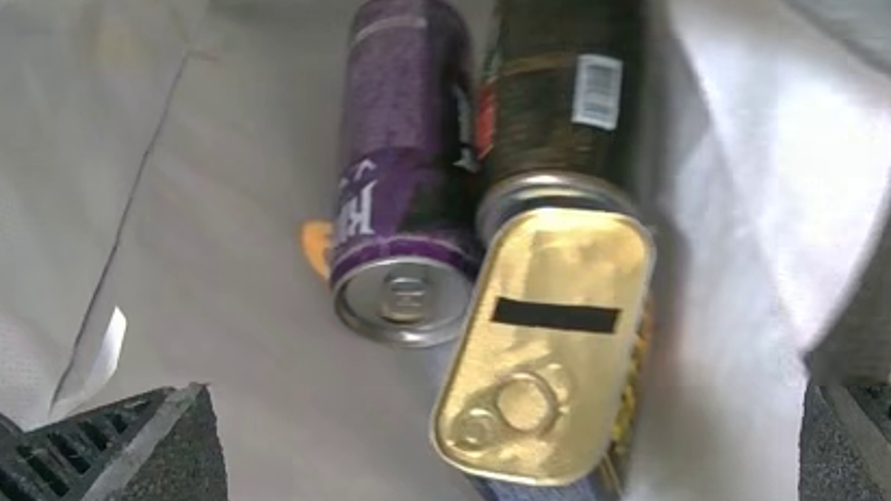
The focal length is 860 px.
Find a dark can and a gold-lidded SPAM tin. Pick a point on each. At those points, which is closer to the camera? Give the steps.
Dark can: pixel (566, 46), depth ≈ 31.6 cm
Gold-lidded SPAM tin: pixel (538, 400), depth ≈ 26.2 cm
Compare the depths: 26.2 < 31.6
Closer to the camera: gold-lidded SPAM tin
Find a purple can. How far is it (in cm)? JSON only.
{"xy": [404, 254], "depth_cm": 29.6}
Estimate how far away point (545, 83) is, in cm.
30.9
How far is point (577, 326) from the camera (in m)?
0.273
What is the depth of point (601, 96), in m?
0.306
